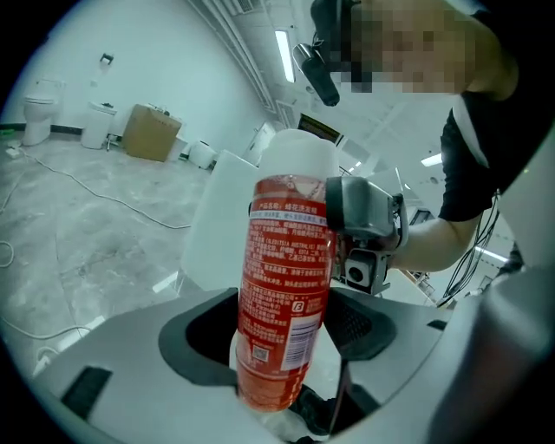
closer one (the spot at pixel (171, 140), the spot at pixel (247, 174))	The spot at pixel (247, 174)
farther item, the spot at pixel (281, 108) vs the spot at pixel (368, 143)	The spot at pixel (281, 108)
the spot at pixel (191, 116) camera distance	1.96 meters
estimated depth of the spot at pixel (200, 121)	2.24 meters
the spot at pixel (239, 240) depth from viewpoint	0.43 meters
